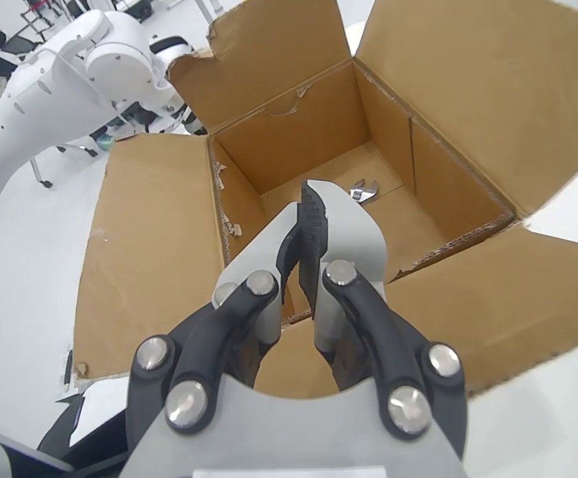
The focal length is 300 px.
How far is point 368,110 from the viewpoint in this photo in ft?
1.289

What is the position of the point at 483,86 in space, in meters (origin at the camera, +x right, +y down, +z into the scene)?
(0.158, -0.124, 0.217)

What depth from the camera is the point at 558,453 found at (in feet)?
0.814

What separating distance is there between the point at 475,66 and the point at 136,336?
0.349m

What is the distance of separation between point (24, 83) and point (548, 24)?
0.512 metres

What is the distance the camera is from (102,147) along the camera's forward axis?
7.337ft

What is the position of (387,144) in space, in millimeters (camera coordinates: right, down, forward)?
(135, -132, 399)

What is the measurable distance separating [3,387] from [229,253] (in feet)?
6.152

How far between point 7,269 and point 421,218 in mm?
2519

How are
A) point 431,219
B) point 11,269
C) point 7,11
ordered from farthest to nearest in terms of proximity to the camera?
point 7,11, point 11,269, point 431,219

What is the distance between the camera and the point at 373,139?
17.68 inches

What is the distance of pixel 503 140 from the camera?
0.209 meters

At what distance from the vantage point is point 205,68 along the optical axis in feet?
1.106

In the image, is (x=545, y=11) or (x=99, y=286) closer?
(x=545, y=11)

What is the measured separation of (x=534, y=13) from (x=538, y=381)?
0.323 m

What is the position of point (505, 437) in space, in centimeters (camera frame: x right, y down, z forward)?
(20.1, 18.7, 27.1)

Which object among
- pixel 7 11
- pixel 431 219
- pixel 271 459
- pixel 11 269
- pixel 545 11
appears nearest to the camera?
pixel 271 459

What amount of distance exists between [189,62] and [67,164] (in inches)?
102.77

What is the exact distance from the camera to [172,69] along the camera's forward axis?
0.329 m

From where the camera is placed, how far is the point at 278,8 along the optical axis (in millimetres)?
308

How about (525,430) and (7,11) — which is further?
(7,11)

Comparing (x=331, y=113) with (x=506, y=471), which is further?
(x=331, y=113)

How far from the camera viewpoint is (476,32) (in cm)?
21.0
